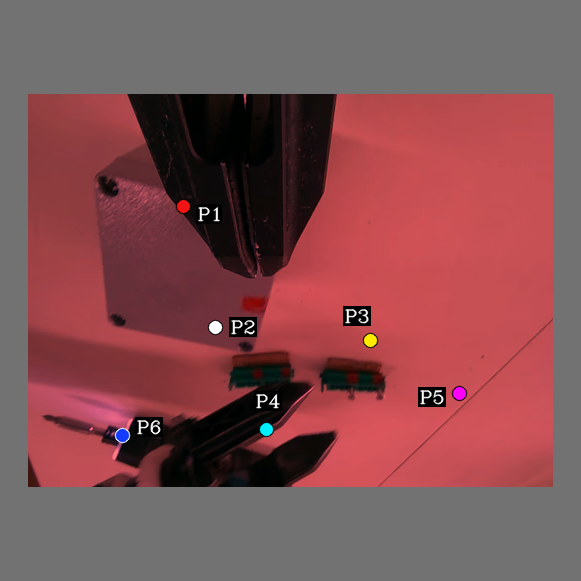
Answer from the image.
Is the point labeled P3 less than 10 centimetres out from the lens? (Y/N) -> N
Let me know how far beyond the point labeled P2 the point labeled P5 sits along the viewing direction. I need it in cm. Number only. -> 10.7
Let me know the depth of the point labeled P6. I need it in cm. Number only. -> 28.8
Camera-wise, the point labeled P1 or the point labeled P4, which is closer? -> point labeled P1
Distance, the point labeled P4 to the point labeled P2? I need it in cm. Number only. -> 6.4
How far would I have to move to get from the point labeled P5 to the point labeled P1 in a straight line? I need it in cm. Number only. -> 27.2
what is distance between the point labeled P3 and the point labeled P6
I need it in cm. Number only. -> 23.3
